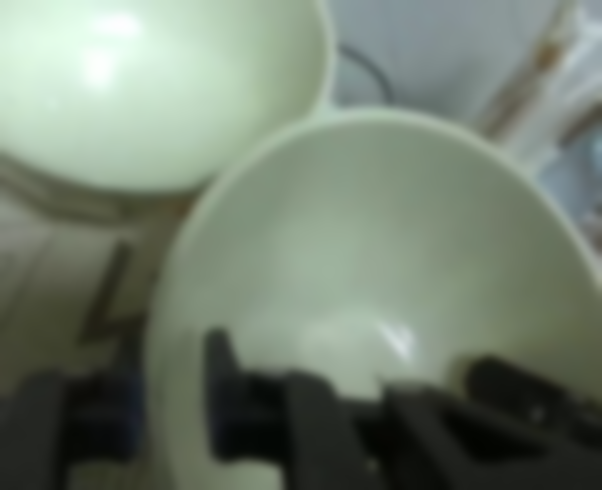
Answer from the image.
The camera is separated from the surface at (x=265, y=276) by 20 centimeters.
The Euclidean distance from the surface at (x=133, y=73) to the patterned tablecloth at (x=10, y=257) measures 10 centimeters.
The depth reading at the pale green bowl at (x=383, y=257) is 21 centimeters.
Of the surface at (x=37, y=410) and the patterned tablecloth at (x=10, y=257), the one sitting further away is the patterned tablecloth at (x=10, y=257).
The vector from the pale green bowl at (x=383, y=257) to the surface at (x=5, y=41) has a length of 17 centimeters.
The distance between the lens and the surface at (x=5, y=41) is 22 centimeters.
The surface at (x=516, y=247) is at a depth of 20 centimeters.
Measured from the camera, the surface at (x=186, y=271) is 15 centimeters away.
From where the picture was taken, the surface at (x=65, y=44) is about 24 centimeters away.
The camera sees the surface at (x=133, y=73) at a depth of 26 centimeters.
